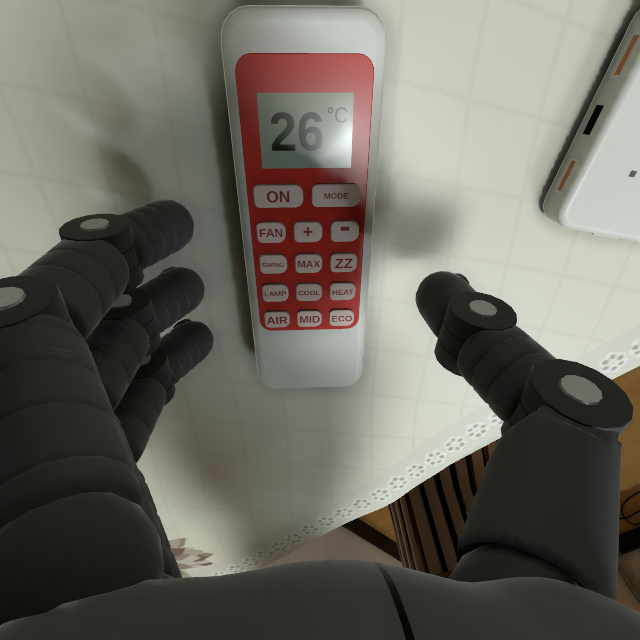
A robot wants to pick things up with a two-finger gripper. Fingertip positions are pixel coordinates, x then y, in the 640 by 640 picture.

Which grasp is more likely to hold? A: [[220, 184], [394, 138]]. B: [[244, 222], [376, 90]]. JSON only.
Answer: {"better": "A", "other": "too_narrow"}

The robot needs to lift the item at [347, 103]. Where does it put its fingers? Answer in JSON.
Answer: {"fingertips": [[218, 236], [394, 233]]}

